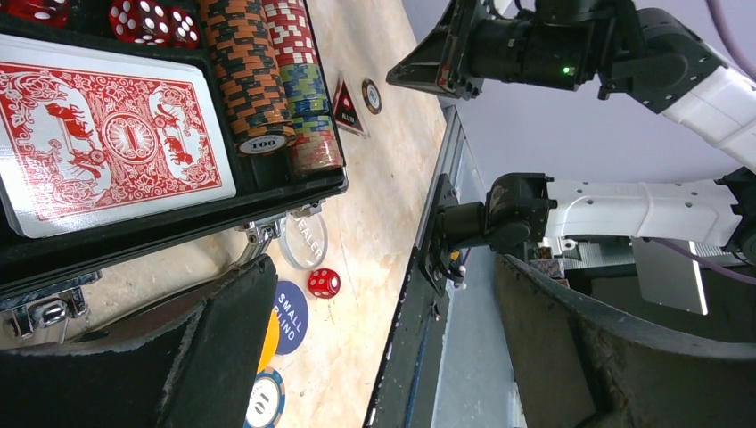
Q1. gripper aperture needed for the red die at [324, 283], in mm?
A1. Approximately 25 millimetres.

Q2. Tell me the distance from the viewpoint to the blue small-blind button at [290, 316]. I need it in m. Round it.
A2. Estimated at 0.26 metres.

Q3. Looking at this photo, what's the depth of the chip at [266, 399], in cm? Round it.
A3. Around 23 centimetres.

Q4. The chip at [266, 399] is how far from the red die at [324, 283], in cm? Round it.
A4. My estimate is 8 centimetres.

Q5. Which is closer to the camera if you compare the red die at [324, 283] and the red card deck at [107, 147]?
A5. I'd say the red card deck.

